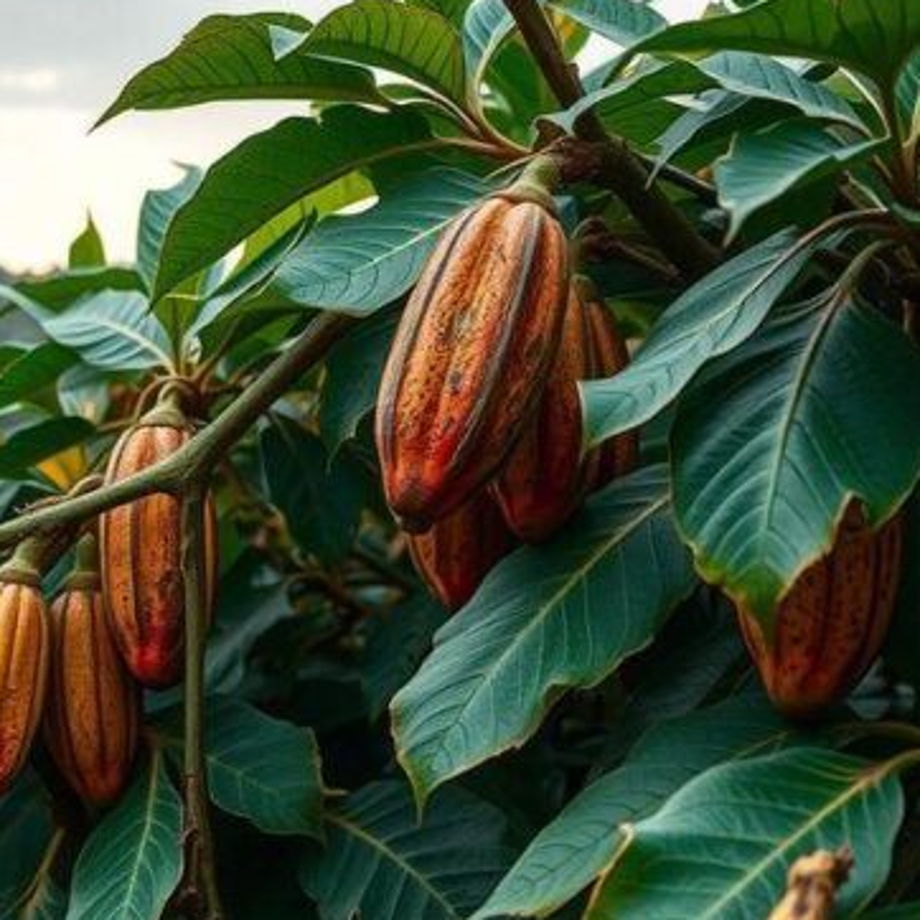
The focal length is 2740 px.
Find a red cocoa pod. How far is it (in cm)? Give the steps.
Pixel: (471, 354)
Edges: (405, 527), (532, 186)
Apparent size = sqrt((532 - 405)^2 + (527 - 186)^2) = 364 px
Physical size ≈ 18.4 cm
Depth = focal length * physical size / apparent size = 2740 * 18.4 / 364 = 138.5 cm
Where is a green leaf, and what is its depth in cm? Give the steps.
Pixel: (542, 631)
Edges: (402, 763), (669, 509)
Apparent size = sqrt((669 - 402)^2 + (763 - 509)^2) = 369 px
Physical size ≈ 19.1 cm
Depth = focal length * physical size / apparent size = 2740 * 19.1 / 369 = 141.8 cm
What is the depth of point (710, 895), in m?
1.22
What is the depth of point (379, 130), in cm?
155.1
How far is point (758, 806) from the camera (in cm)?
126.5
